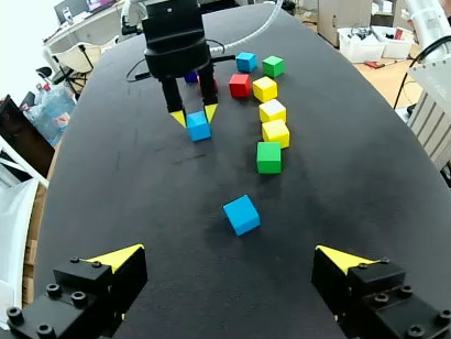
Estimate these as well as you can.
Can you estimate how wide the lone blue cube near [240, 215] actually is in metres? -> 0.031
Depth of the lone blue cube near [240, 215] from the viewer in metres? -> 0.248
